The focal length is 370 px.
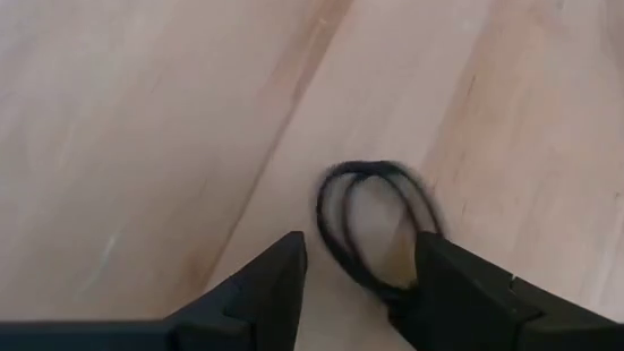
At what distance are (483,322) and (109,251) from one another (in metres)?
0.090

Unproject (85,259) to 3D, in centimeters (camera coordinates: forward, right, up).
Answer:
(9.5, -5.7, -2.2)

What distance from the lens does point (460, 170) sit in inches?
4.89

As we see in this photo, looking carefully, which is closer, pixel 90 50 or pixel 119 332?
pixel 119 332

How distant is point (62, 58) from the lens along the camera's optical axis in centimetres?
9.7

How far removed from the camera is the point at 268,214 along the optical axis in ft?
0.351

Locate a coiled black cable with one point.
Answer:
[367,224]

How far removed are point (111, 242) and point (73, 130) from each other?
0.030m

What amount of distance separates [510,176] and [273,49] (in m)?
0.093

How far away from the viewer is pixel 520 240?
12.9 cm

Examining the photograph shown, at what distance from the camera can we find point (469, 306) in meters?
0.073

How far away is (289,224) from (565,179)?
10.9cm

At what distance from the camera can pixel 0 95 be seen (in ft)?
0.304

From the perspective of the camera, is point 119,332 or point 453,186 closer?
point 119,332

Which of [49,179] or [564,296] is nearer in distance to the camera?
[49,179]

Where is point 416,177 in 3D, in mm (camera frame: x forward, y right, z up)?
(120, 34, -1)

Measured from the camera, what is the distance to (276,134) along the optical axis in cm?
10.9

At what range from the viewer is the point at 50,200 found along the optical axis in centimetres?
9.4
